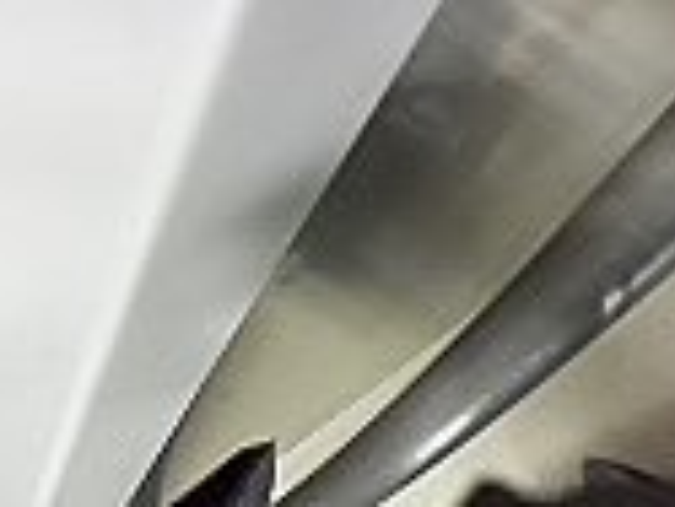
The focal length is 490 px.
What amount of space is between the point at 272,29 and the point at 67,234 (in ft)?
0.258

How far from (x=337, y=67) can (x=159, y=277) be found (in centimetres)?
7.2

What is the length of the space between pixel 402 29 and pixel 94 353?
127mm

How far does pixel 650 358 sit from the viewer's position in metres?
0.762

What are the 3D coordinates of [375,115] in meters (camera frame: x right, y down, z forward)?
(0.013, -0.047, 0.165)

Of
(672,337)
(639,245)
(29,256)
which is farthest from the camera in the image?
(672,337)

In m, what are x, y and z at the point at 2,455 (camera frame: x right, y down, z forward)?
(-0.148, 0.090, 0.220)

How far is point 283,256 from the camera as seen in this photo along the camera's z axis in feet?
0.532

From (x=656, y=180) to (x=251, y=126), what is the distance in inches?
7.16

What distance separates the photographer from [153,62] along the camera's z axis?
0.099m

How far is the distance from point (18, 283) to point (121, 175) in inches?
2.44

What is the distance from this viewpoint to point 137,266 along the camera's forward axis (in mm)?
125

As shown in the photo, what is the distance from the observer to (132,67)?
101 mm

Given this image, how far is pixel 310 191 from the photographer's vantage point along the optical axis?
0.140 meters

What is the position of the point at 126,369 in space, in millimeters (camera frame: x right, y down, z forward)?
(-68, 37, 159)

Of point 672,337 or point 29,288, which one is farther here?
point 672,337

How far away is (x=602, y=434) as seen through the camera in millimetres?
828

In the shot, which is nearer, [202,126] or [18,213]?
[202,126]

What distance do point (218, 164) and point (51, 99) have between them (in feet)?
0.126

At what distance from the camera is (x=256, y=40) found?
94 millimetres

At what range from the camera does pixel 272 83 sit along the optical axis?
0.104 meters

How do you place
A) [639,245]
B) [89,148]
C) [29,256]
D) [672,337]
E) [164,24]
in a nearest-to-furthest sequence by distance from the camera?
[164,24], [89,148], [29,256], [639,245], [672,337]

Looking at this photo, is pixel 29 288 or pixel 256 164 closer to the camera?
pixel 256 164
